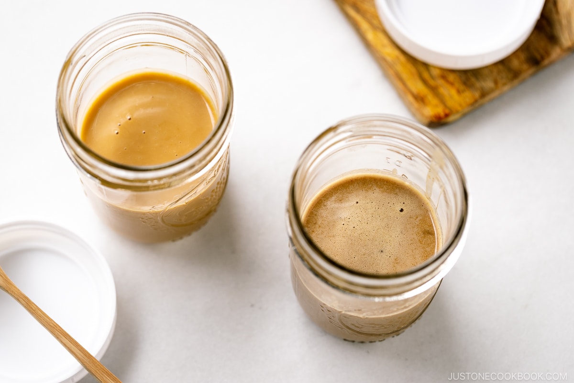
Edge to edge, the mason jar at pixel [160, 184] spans nine centimetres.
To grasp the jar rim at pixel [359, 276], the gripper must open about eight centimetres.
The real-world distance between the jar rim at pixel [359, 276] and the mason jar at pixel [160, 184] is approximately eleven centimetres.
